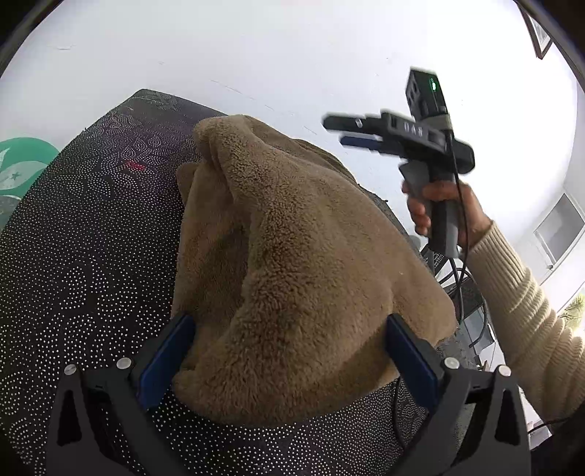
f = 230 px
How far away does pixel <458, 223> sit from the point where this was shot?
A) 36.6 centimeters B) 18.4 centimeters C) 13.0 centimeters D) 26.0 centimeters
B) 18.4 centimeters
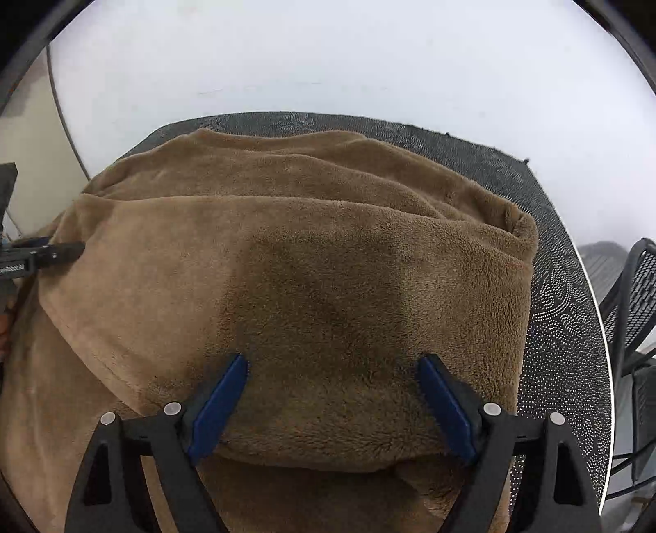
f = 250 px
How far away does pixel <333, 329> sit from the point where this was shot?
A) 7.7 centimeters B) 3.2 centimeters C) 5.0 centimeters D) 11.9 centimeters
D) 11.9 centimeters
